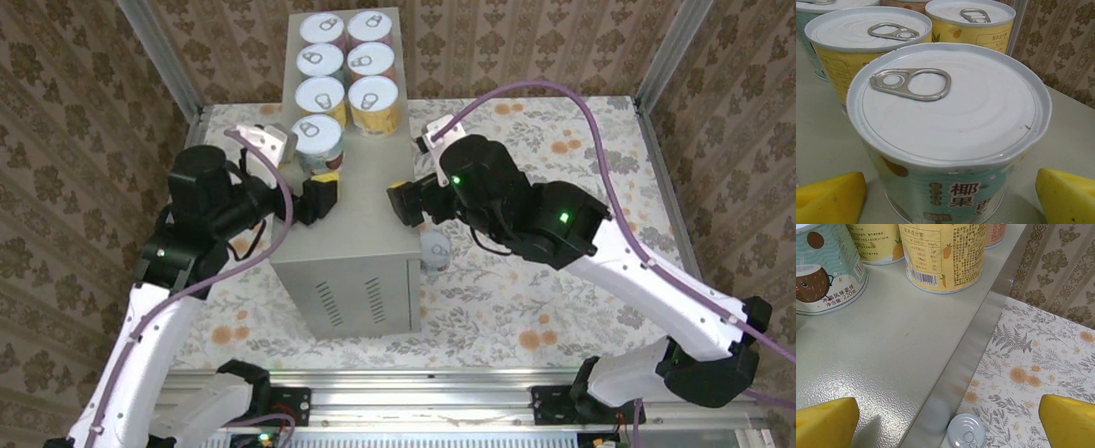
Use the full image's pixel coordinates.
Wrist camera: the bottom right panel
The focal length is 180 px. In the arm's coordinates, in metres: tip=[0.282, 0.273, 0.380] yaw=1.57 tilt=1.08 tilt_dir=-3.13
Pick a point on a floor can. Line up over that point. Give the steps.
Floor can: pixel (966, 429)
Spot straight below the gripper: (949, 412)
Gap right in the image ~ 0.033 m
Gap up in the image ~ 0.039 m (as if seen from straight overhead; perspective puts the point's pixel below the landing spot)
Image right, in the arm's axes = (cos(yaw), sin(yaw)) = (cos(1.57), sin(1.57)) = (0.001, 1.000)
Image up, in the arm's axes = (-sin(yaw), cos(yaw)) = (-1.000, 0.001)
Move = gap right * image right + gap up * image up = 0.033 * (0.001, 1.000) + 0.039 * (-1.000, 0.001) = (-0.039, 0.033) m
Goal = tip + move = (0.282, 0.273) + (-0.039, 0.033) = (0.243, 0.306) m
Length of the move = sqrt((-0.039)**2 + 0.033**2) = 0.051 m
Lined up already (within 0.02 m)? 0.051 >= 0.02, so no
